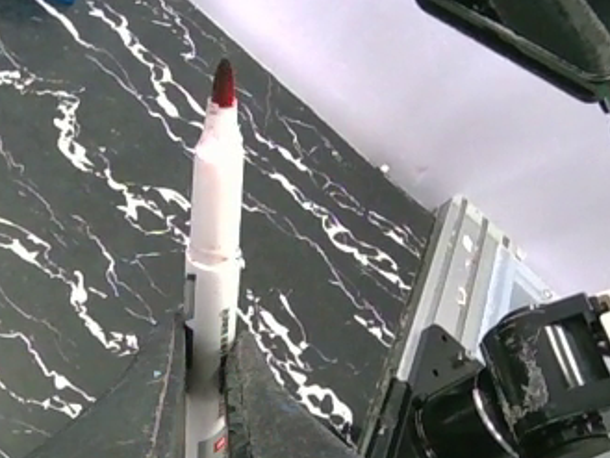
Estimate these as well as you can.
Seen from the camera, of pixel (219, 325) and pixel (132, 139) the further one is pixel (132, 139).
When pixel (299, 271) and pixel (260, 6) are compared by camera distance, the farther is pixel (260, 6).
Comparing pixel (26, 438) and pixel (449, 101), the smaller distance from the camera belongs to pixel (26, 438).
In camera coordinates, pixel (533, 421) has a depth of 16.6 inches.
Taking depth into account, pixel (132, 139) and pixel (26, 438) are 9.1 inches apart.
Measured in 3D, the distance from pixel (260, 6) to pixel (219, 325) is 23.6 inches.
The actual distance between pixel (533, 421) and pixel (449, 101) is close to 13.8 inches.
